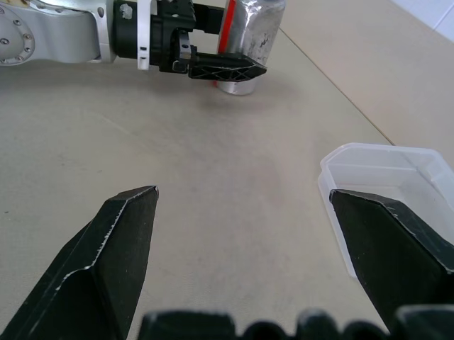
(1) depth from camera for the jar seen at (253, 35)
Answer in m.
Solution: It's about 0.273 m away.
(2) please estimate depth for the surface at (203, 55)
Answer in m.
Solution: Estimated at 0.259 m.
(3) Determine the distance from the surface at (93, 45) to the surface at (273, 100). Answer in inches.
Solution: ~8.6 in
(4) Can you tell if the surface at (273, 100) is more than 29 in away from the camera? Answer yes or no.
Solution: No.
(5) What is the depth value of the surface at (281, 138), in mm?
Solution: 322 mm.
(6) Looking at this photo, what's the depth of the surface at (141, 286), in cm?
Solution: The depth is 8.6 cm.
